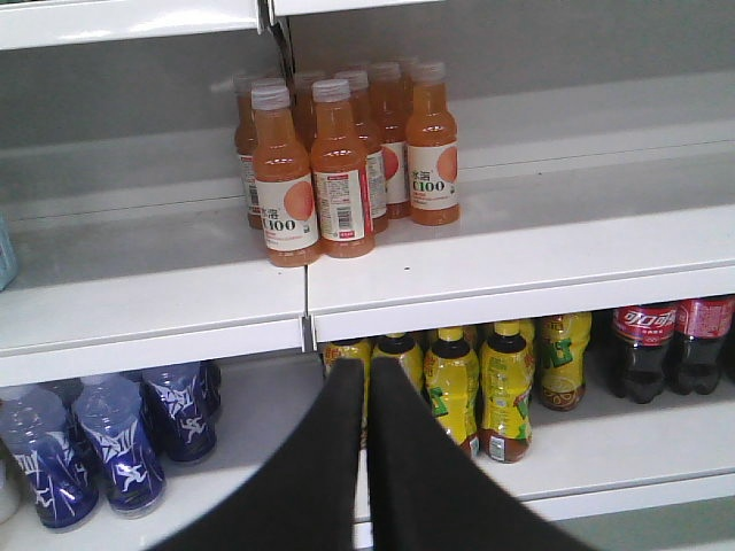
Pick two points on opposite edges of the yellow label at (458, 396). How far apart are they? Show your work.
Actual size ≈ 5.7 cm
Edges: (430, 396), (476, 396)
Size in pixels = 476 − 430 = 46 px
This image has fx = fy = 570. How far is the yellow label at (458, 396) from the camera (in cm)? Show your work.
Depth = focal length × actual size ÷ size in pixels = 570 × 5.7 ÷ 46 = 70.6 cm
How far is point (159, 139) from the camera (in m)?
0.812
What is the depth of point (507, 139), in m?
0.860
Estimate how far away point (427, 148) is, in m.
0.689
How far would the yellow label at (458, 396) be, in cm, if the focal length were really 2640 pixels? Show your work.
Depth = focal length × actual size ÷ size in pixels = 2640 × 5.7 ÷ 46 = 327.1 cm
